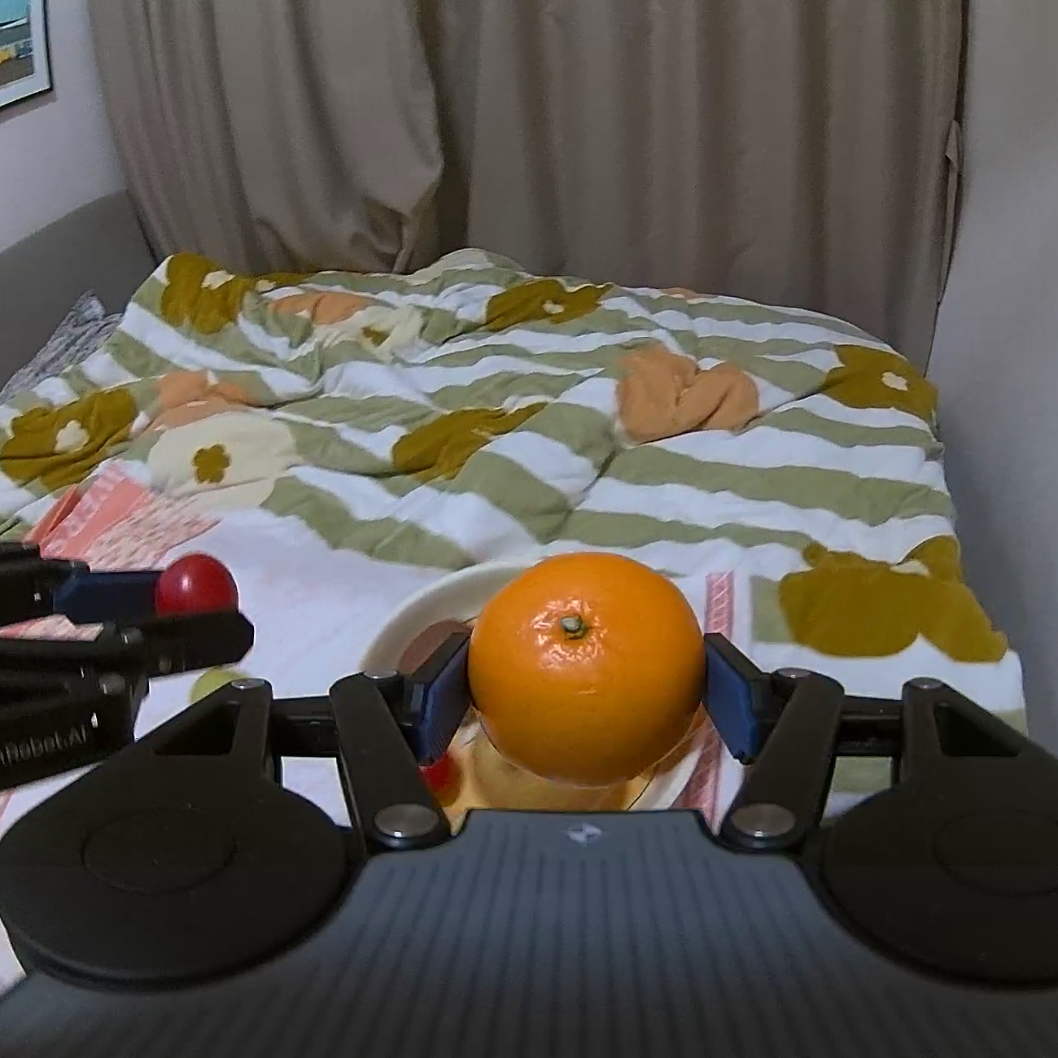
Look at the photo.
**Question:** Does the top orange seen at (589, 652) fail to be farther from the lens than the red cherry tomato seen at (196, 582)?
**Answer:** yes

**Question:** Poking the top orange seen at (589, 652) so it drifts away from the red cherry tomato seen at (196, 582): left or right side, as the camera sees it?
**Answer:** left

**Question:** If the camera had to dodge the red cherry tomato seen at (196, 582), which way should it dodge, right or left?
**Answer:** right

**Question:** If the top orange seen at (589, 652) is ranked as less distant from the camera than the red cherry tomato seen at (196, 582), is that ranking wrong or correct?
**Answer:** correct

